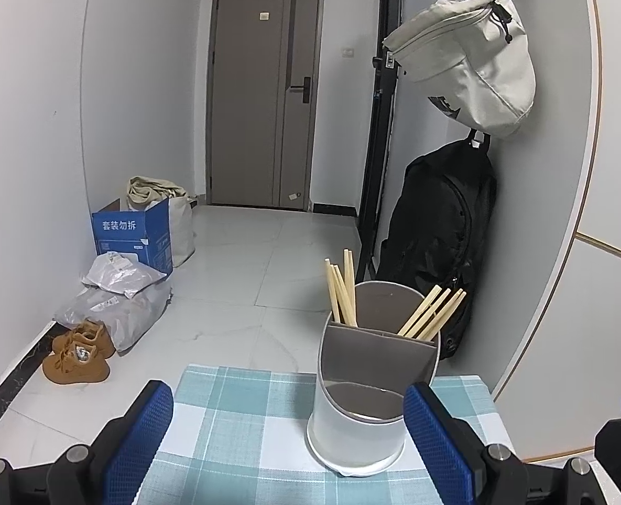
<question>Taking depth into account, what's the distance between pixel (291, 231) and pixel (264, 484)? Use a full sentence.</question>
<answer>The vector from pixel (291, 231) to pixel (264, 484) has a length of 194.4 cm.</answer>
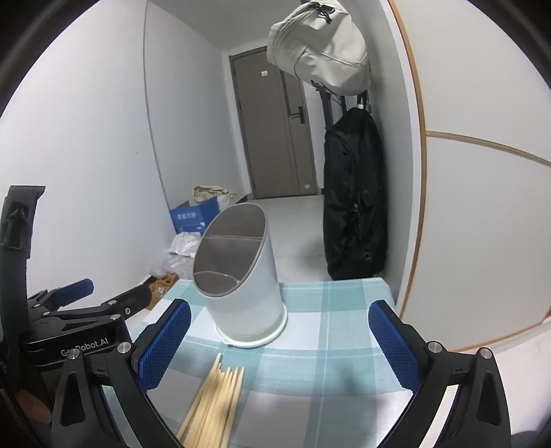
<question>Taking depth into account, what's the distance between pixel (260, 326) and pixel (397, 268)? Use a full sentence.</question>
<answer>The vector from pixel (260, 326) to pixel (397, 268) has a length of 29.5 cm.</answer>
